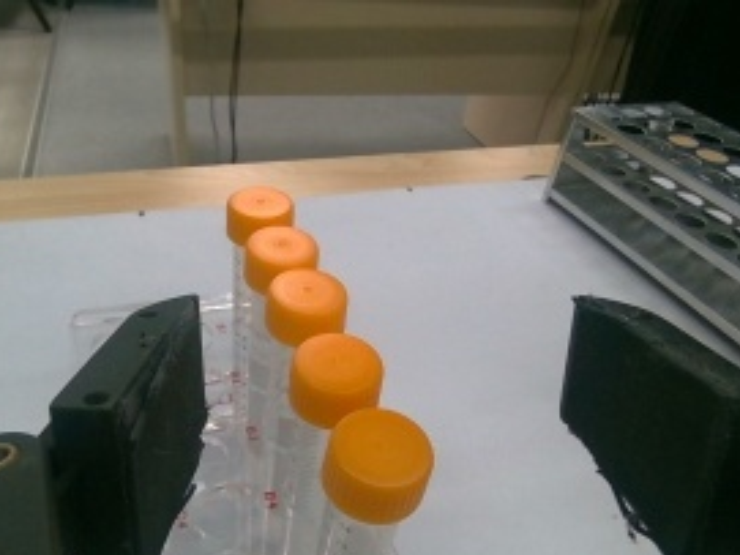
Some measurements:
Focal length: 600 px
<question>In the real world, how wide is the orange cap at 378,452?</question>
<answer>roughly 20 mm</answer>
<question>How far is the orange cap at 378,452 from where the picture was taken?</question>
<answer>roughly 114 mm</answer>
